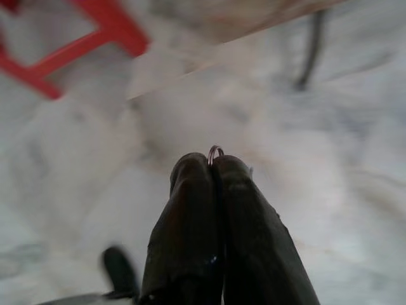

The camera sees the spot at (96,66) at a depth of 0.773m.
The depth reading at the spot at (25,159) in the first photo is 0.767m.
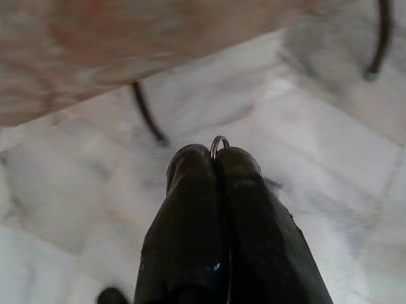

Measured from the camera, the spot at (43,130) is 0.774m away.
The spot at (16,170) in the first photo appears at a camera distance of 0.768m.
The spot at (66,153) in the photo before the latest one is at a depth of 0.746m.
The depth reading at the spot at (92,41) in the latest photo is 0.330m.
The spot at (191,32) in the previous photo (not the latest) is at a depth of 0.737m.
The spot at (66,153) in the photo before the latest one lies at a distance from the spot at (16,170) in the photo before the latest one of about 0.170m.
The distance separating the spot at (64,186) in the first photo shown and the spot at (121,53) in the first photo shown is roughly 0.421m.
